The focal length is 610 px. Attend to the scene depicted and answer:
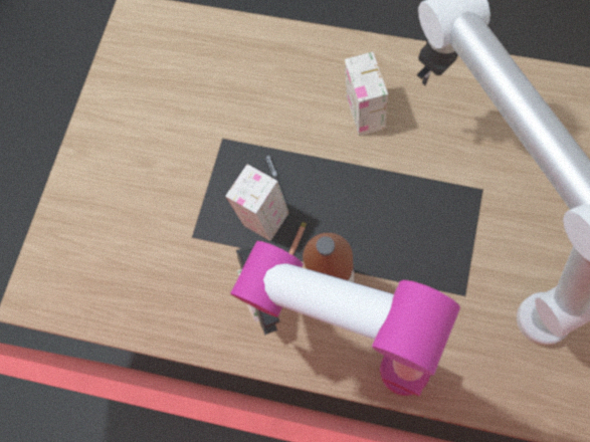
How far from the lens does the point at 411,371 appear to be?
901 mm

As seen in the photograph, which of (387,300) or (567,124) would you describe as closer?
(387,300)

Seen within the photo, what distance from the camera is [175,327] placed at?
1310 mm

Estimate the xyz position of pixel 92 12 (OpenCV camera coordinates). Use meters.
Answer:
(-0.791, -0.820, 2.450)

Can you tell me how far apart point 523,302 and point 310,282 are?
63.2 cm

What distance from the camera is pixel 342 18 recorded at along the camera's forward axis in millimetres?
2331

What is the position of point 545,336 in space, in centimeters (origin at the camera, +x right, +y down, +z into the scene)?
(49.8, 23.0, 119.1)

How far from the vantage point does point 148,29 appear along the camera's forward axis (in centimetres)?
154.3

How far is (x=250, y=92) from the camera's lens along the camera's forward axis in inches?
57.51

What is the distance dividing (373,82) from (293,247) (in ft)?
1.270

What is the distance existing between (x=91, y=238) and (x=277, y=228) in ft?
1.363

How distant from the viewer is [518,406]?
46.88 inches

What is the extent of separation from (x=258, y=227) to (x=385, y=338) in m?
0.642

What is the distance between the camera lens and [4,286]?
2144 millimetres

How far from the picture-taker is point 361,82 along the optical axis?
4.118ft

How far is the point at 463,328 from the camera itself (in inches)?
49.06

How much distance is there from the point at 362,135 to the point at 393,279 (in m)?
0.344

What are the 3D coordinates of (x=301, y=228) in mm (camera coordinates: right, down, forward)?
(14, 16, 1336)

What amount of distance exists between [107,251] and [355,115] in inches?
24.68
